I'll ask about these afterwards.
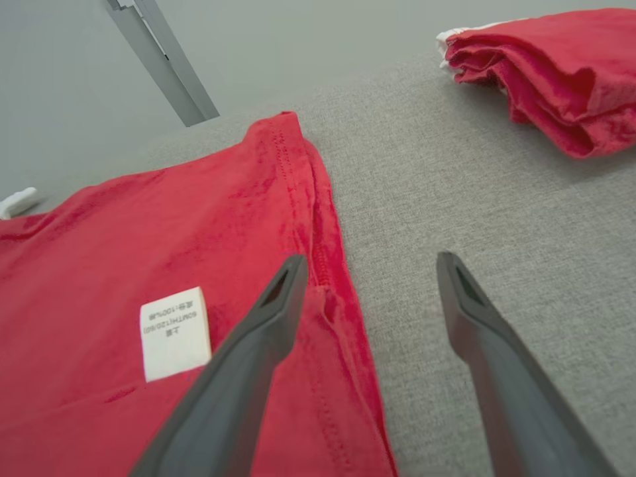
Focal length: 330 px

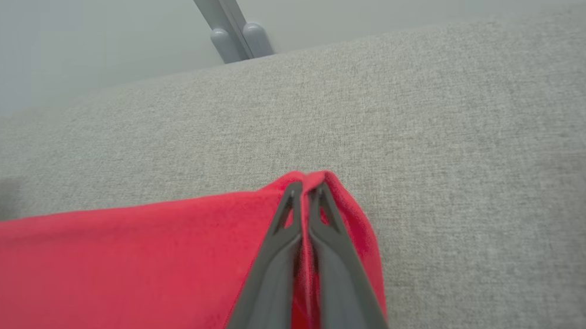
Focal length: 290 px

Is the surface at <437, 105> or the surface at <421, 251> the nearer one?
The surface at <421, 251>, by the look of it.

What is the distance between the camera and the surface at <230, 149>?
The camera is 19.2 centimetres from the surface at <230, 149>.

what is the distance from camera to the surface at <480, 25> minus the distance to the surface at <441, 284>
8.5 centimetres more distance.

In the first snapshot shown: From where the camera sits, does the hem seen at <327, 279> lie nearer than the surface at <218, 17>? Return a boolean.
True

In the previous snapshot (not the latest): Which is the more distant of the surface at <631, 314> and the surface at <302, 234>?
the surface at <302, 234>

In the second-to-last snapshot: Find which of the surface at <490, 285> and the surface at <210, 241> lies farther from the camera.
I think the surface at <210, 241>.

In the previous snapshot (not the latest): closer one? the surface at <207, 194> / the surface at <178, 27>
Going with the surface at <207, 194>.

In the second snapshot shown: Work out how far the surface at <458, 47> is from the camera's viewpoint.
It's about 19.5 centimetres away.

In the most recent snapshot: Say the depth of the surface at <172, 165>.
Roughly 19.8 centimetres.

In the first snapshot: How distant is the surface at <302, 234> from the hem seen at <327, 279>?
Just about 3.3 centimetres.

